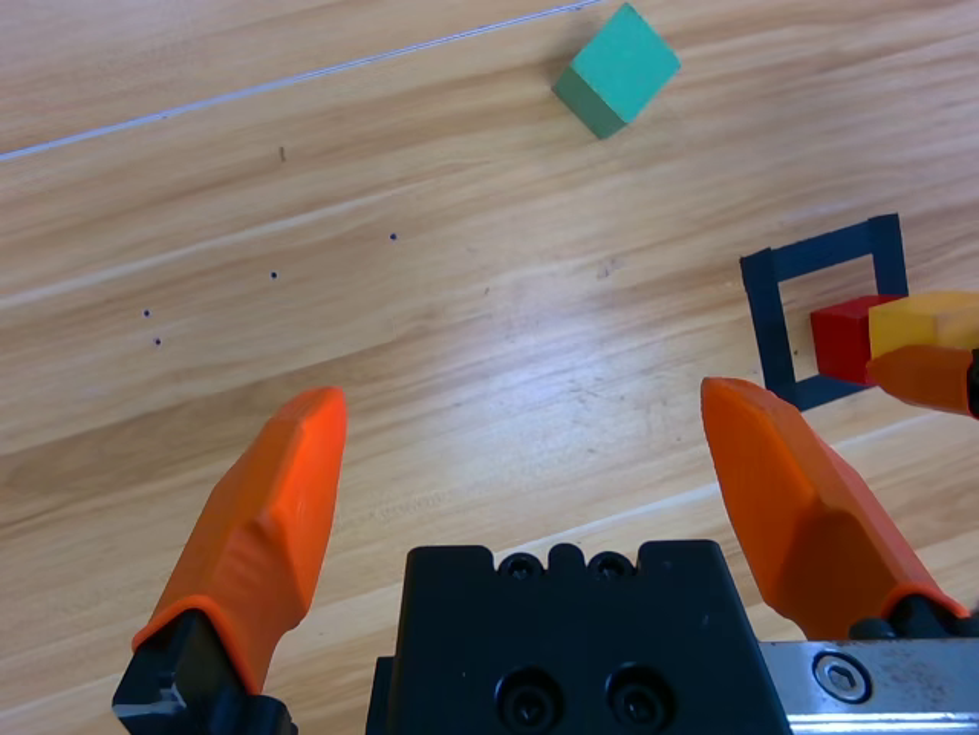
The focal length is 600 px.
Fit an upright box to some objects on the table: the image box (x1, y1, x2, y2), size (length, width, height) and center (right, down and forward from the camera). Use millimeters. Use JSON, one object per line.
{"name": "green cube", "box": [554, 5, 681, 138], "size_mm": [46, 39, 41], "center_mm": [62, -146, 306]}

